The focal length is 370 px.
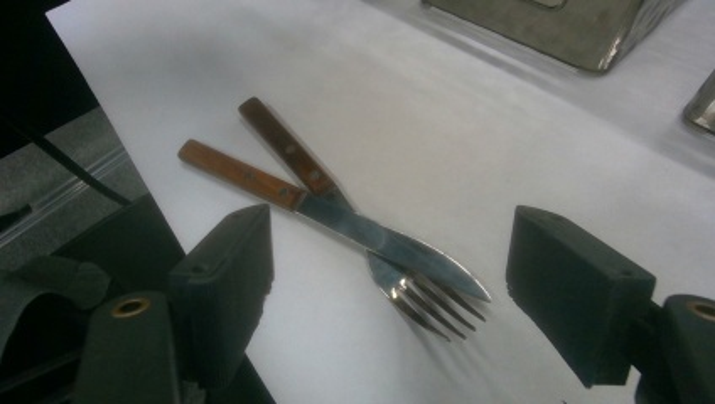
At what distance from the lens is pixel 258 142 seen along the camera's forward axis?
0.787ft

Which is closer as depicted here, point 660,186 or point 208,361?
point 208,361

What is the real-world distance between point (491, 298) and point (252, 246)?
120 mm

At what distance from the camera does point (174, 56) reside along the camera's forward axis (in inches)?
12.25

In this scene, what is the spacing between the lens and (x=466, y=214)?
0.613 ft

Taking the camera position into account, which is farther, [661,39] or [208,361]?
[661,39]

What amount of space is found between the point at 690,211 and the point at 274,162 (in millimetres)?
216

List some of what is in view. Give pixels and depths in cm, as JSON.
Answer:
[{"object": "crossed wooden-handled knife", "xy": [338, 216], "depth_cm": 19.1}]

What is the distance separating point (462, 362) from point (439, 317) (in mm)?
20

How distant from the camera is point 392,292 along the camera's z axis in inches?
6.74

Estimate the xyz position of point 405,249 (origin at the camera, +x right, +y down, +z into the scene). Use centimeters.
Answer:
(2.3, 2.3, 17.6)

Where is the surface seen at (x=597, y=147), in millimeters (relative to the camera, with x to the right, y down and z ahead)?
(128, -29, 194)

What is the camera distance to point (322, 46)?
28.3 cm

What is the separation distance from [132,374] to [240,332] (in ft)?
0.085

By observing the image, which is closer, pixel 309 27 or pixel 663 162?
pixel 663 162

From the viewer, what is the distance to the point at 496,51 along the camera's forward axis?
245 millimetres

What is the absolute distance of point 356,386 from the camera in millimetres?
155

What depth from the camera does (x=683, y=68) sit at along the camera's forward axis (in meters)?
0.210
